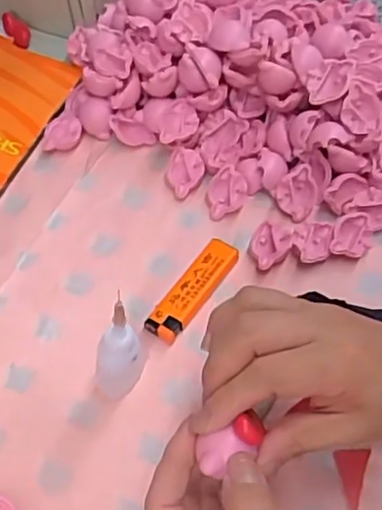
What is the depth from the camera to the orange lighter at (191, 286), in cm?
41.5
